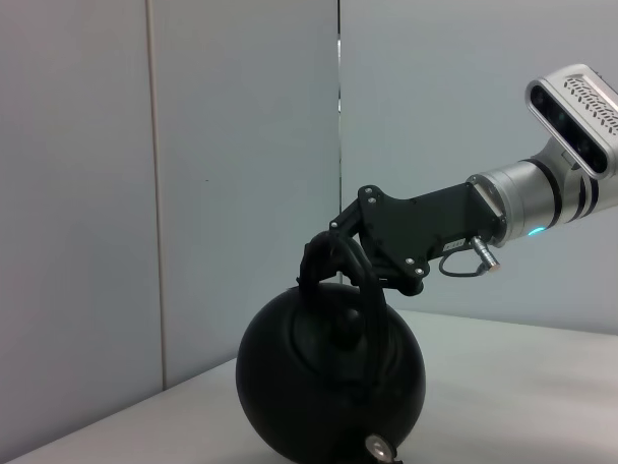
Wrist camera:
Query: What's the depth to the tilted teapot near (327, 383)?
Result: around 0.373 m
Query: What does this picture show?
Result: A robot arm with a gripper is holding a round, dark teapot or kettle by its handle over a white surface, with plain pale panels behind it.
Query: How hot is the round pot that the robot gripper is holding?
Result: I can't tell its temperature from the photo.
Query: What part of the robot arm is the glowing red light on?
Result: The light is blue, not red; it's near the wrist.
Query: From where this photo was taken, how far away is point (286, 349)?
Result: around 0.385 m
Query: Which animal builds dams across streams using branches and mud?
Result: The beaver
